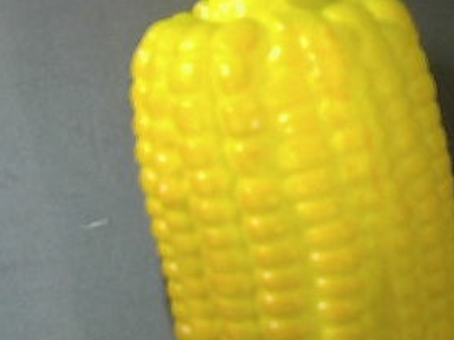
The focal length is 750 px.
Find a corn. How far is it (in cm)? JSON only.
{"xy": [298, 185], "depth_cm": 10.7}
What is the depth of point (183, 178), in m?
0.113
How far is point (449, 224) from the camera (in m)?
0.121
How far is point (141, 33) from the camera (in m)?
0.149
